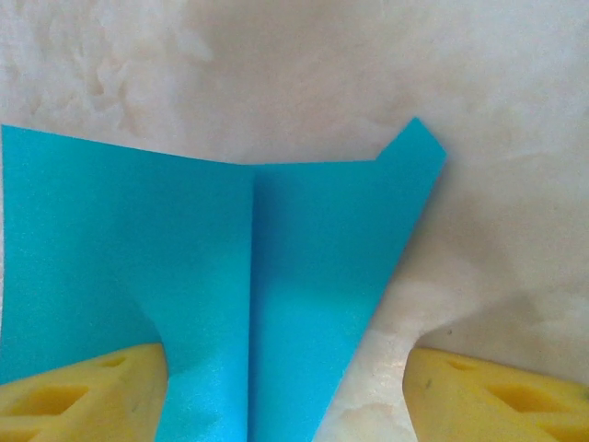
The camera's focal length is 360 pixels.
Input: Distance between point (486, 20) and point (467, 296) please
(Unit: cm) Round it.
Output: They're about 6 centimetres apart.
Input: Which is nearest the camera out of point (550, 253) and point (319, 72)?
Output: It's point (550, 253).
Input: what depth is point (426, 57) at
(Unit: cm) Round it.
Output: Looks like 7 centimetres.
Input: Determine whether point (493, 399) is positioned at a distance of less than 9 centimetres from the camera.
Output: Yes.
Input: Depth reading at point (467, 296), in cm? Round it.
Output: 8 centimetres, roughly.
Input: Distance of point (486, 20) from the lens, in cm? Round it.
Output: 7 centimetres, roughly.
